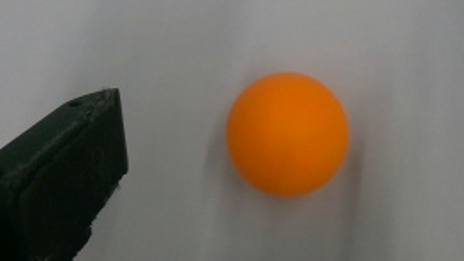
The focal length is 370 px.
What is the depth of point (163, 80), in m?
0.155
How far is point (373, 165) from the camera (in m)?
0.139
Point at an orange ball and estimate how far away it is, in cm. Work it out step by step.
Position in the image: (287, 124)
Edge pixels: (287, 73), (287, 195)
Size in pixels = 195 − 73 = 122 px
Actual size ≈ 3.8 cm
Distance = focal length × actual size ÷ size in pixels = 370 × 3.8 ÷ 122 = 11.5 cm
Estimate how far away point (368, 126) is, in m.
0.142
